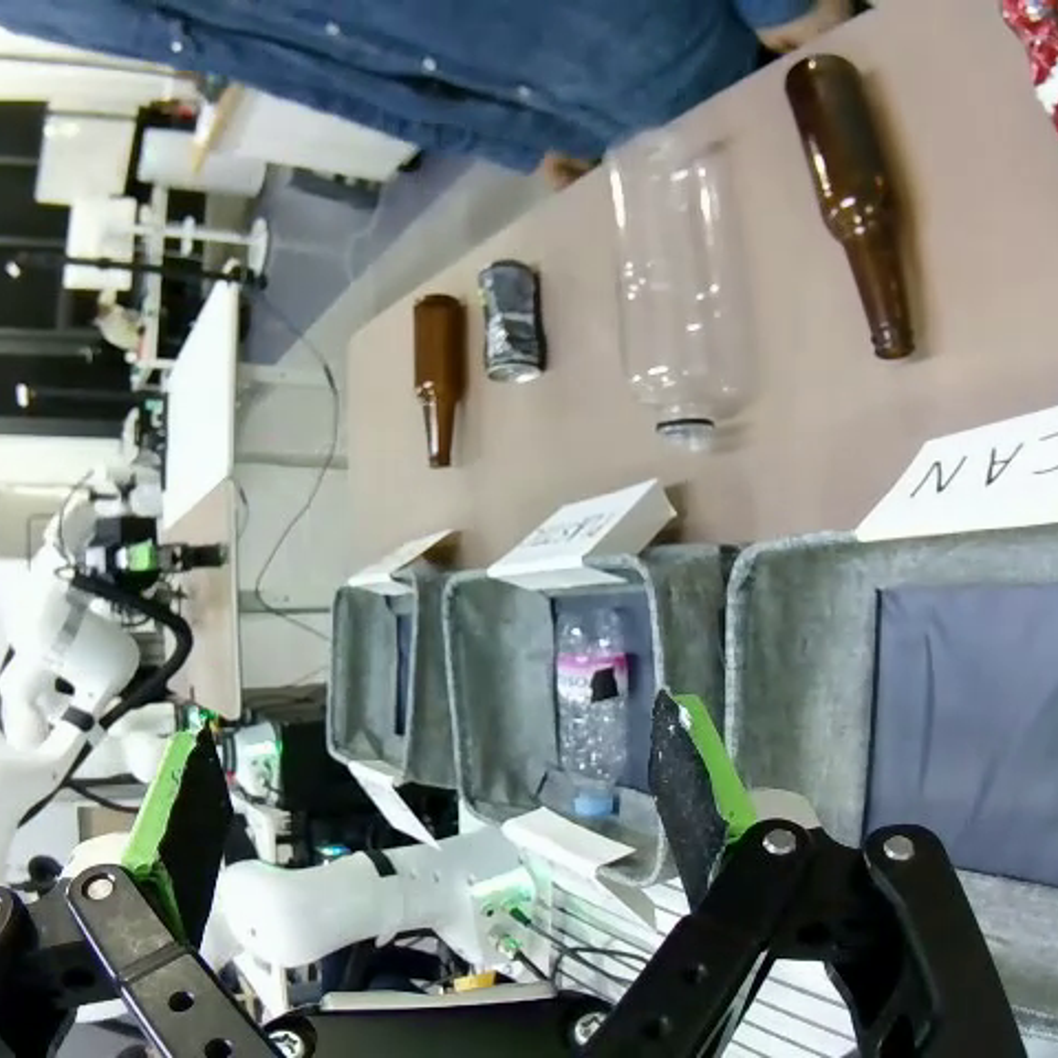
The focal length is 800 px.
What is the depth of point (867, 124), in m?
0.395
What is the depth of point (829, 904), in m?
0.085
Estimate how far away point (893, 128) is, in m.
0.390
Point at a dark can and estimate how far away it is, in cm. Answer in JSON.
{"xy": [508, 285], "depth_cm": 73.6}
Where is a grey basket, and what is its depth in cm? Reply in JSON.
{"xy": [803, 596], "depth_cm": 41.8}
